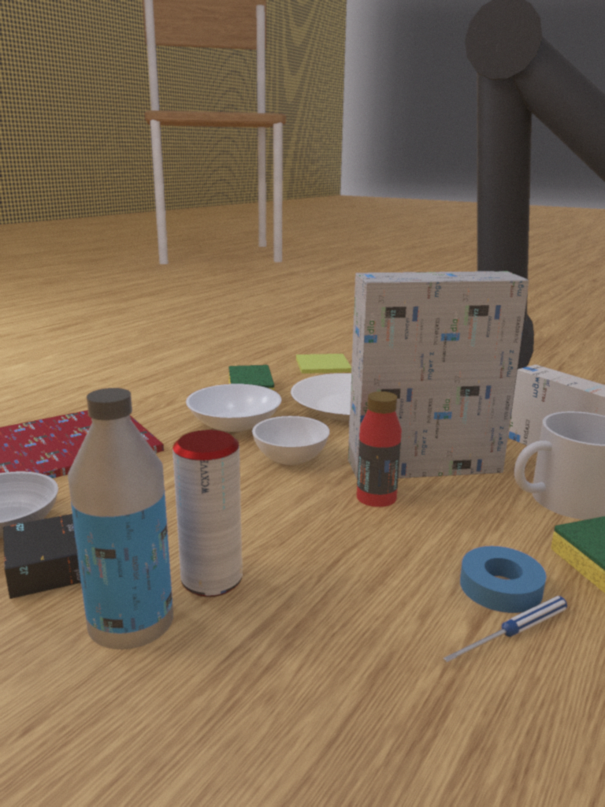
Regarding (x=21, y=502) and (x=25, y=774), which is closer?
(x=25, y=774)

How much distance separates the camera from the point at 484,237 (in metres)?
0.886

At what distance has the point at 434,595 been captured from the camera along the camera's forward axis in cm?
56.2

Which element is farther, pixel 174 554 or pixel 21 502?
pixel 21 502

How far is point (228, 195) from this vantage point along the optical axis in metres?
4.506

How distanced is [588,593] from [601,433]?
0.735 feet

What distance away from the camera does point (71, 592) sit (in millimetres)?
560

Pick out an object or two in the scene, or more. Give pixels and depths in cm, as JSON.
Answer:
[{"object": "box", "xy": [40, 555], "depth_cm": 55.6}]

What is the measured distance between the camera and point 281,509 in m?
0.694

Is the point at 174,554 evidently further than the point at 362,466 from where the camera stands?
No

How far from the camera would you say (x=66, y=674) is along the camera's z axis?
47.3 centimetres

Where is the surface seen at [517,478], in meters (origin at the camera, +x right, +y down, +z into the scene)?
(0.223, 0.078, 0.688)

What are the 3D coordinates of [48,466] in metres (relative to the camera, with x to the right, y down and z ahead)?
(-0.291, 0.073, 0.757)

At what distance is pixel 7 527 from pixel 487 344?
51.3 centimetres

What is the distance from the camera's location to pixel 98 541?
46.4 cm

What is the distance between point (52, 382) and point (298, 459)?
50.0cm

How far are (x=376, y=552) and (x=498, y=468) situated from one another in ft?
0.756

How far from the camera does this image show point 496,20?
0.781 m
